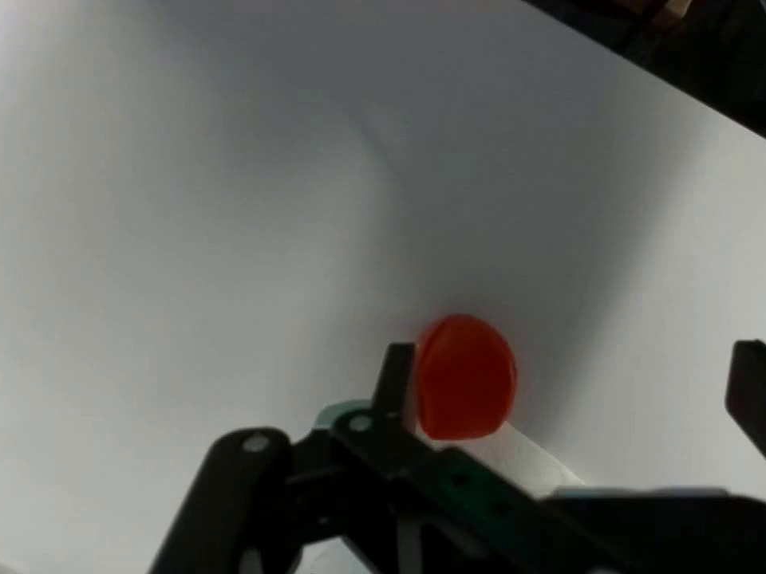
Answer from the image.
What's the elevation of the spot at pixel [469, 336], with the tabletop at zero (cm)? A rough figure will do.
approximately 3 centimeters
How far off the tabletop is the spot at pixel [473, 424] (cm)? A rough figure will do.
approximately 4 centimeters
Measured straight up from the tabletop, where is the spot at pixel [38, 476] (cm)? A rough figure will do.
approximately 0 centimeters
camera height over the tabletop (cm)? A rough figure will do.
approximately 29 centimeters
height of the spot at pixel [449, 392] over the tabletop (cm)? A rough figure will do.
approximately 4 centimeters
